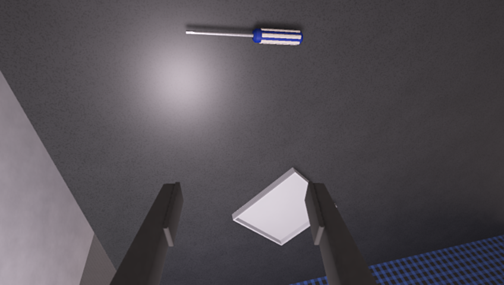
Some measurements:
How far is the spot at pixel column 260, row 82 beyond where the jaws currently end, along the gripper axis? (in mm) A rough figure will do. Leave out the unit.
267
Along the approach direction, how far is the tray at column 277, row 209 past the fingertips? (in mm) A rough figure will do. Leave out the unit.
264
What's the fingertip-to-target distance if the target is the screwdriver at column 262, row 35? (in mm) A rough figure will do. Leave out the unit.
252
